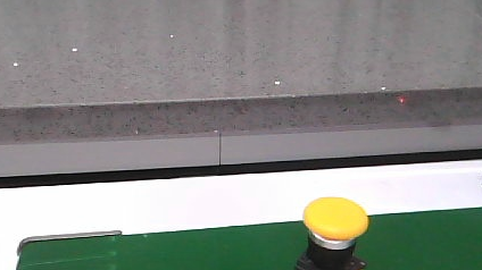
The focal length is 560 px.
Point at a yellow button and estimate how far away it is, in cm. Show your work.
Pixel: (339, 219)
Edge pixels: (304, 218), (367, 218)
Apparent size = 367 − 304 = 63 px
True size ≈ 3.7 cm
Depth = focal length × true size / apparent size = 560 × 3.7 / 63 = 32.9 cm
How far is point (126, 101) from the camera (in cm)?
56.9
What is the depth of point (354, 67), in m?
0.633
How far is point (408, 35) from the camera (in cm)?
71.4
